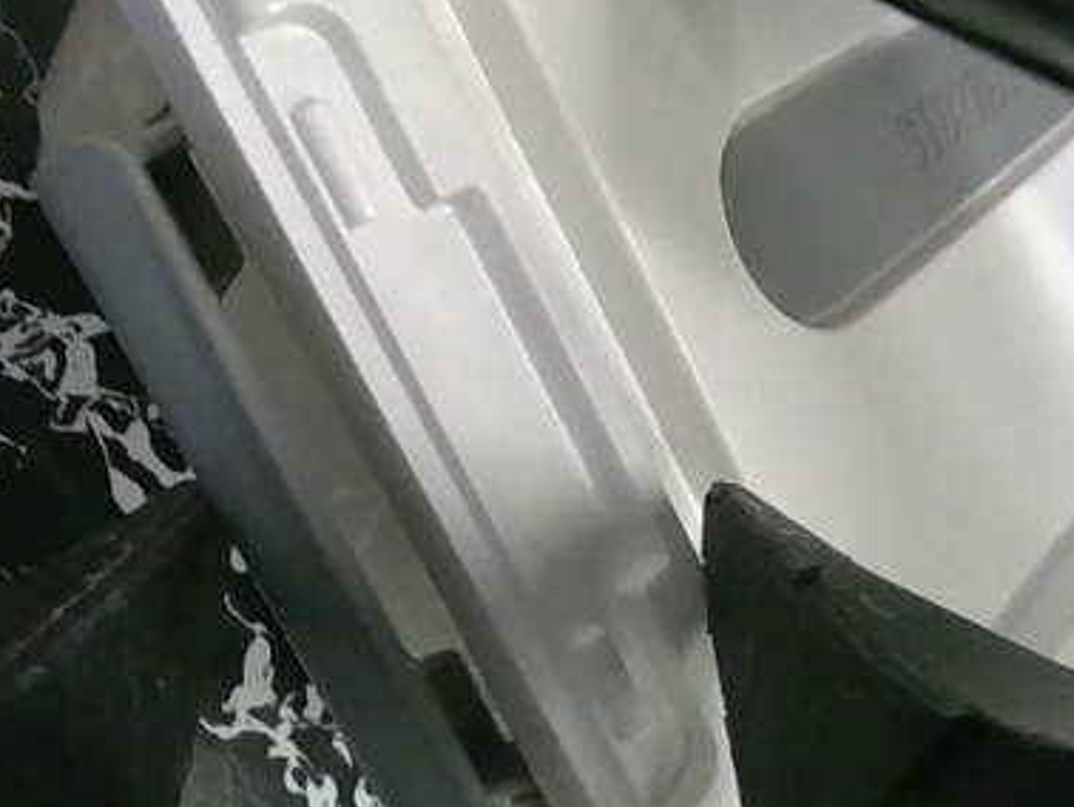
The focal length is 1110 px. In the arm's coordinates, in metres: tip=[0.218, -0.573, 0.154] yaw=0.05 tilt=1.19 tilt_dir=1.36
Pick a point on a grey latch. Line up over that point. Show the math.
Grey latch: at (271, 501)
Going straight down, the gripper lands at: (458, 512)
Error right in the picture ~ -0.025 m
Error up in the picture ~ 0.000 m
Picture right, in the arm's axes = (cos(yaw), sin(yaw)) = (cos(0.05), sin(0.05)) = (0.999, 0.050)
Picture up, in the arm's axes = (-sin(yaw), cos(yaw)) = (-0.050, 0.999)
Move = error right * picture right + error up * picture up = -0.025 * (0.999, 0.050) + 0.000 * (-0.050, 0.999) = (-0.025, -0.001) m
Goal = tip + move = (0.218, -0.573) + (-0.025, -0.001) = (0.193, -0.574) m
Distance to move = sqrt((-0.025)**2 + (-0.001)**2) = 0.025 m
Lined up before the move (within 0.02 m)? 0.025 >= 0.02, so no
